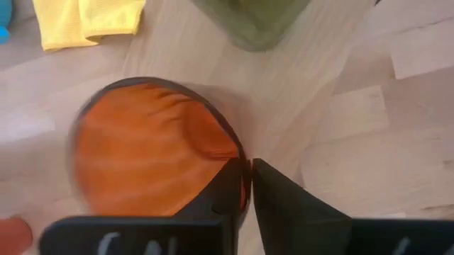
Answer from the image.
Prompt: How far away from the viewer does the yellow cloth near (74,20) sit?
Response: The camera's distance to the yellow cloth comes out to 26.6 centimetres.

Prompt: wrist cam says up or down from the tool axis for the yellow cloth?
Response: To line up on the yellow cloth, the camera view shows the gripper should go up.

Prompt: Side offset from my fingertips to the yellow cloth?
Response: In the left-right direction, the yellow cloth is displaced from the claw by 18.6 centimetres to the left.

